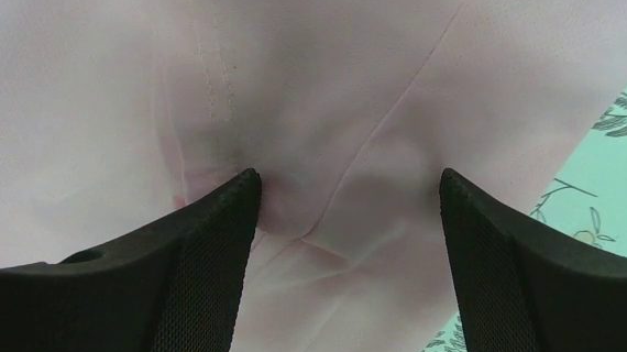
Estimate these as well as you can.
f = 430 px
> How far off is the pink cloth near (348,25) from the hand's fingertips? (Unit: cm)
5.2 centimetres.
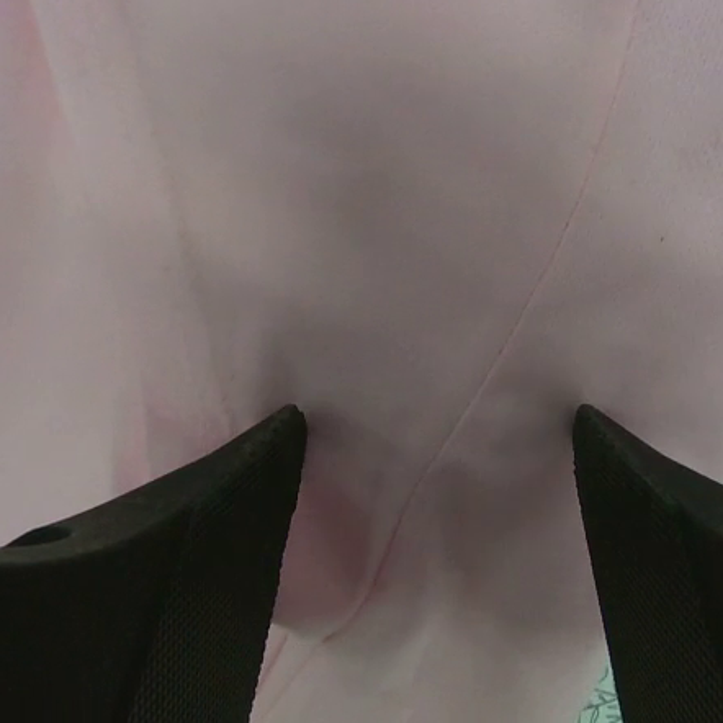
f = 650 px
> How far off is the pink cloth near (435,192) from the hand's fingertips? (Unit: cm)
5.2 centimetres.
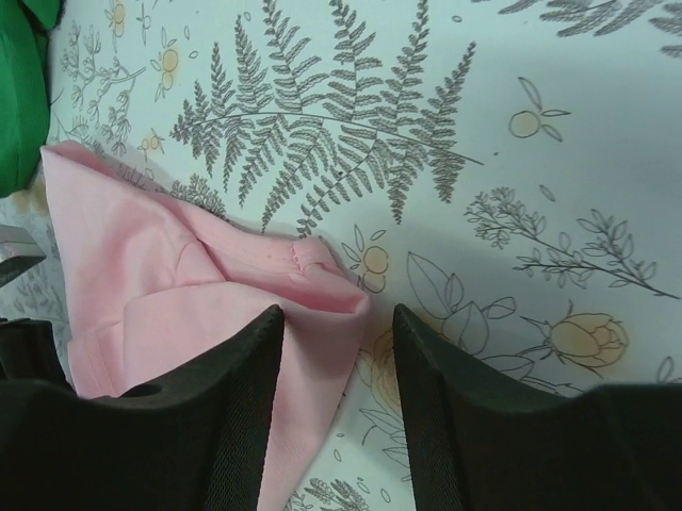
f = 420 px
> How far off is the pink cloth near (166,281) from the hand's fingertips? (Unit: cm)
10.6 centimetres.
